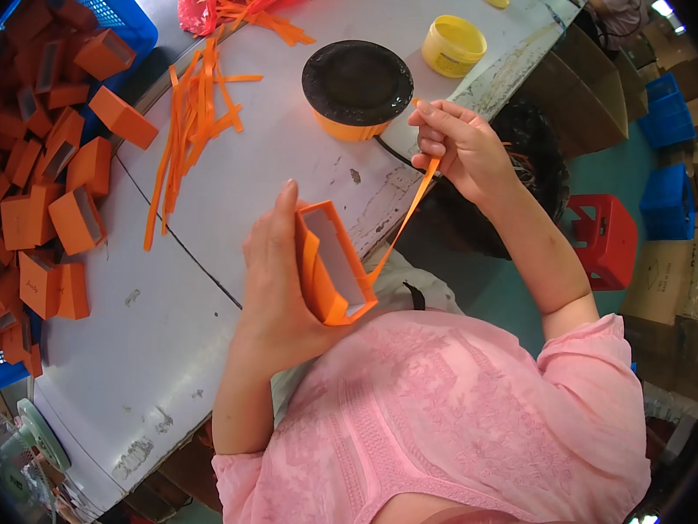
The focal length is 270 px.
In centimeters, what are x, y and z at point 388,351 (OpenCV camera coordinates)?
(4.5, 10.2, 29.2)

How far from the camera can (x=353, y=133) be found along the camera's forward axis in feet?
0.990

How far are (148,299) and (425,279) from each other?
1.459 ft

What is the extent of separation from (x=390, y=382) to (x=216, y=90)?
421mm

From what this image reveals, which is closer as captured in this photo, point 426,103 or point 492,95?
point 426,103

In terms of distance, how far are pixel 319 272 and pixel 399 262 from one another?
0.428 m

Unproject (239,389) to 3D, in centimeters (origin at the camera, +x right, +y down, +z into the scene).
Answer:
(-10.0, 11.9, 21.5)

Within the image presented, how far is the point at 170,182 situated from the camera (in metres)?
0.287

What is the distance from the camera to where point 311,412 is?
0.248 meters

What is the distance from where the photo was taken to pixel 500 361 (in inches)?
8.36

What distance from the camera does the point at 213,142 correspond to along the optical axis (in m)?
0.294

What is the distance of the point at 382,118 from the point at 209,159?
0.728ft

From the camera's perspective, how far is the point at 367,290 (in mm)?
221

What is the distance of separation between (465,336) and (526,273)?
0.352ft

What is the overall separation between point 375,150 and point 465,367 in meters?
0.260

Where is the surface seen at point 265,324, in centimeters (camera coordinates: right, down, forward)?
(-6.3, 4.8, 19.3)

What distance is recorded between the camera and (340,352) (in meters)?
0.321

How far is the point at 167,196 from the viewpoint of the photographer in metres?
0.289

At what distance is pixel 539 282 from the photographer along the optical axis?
0.846 ft
